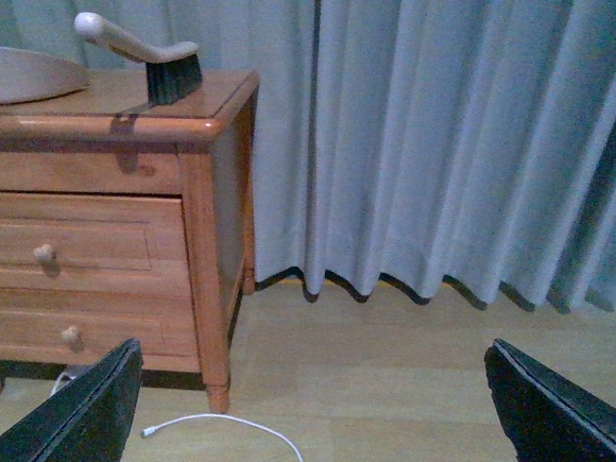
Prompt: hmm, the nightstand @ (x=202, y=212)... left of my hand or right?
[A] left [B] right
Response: A

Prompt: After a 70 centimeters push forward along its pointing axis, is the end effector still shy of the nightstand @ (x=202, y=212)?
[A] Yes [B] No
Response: B

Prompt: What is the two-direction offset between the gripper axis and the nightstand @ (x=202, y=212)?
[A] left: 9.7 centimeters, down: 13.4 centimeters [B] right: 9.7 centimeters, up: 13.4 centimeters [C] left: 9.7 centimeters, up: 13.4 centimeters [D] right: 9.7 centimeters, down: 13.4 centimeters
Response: A

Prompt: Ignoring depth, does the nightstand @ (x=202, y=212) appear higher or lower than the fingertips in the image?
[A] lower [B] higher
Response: B

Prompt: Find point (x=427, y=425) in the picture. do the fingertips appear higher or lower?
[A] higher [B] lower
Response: A

